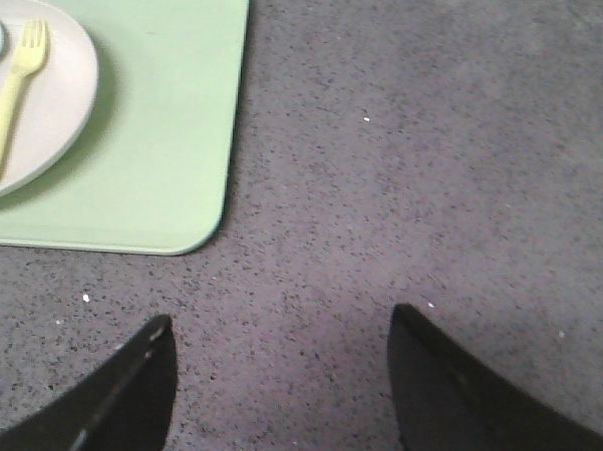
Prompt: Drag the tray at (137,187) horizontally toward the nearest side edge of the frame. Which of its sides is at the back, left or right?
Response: right

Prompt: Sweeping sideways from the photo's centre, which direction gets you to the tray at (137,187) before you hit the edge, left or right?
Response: left

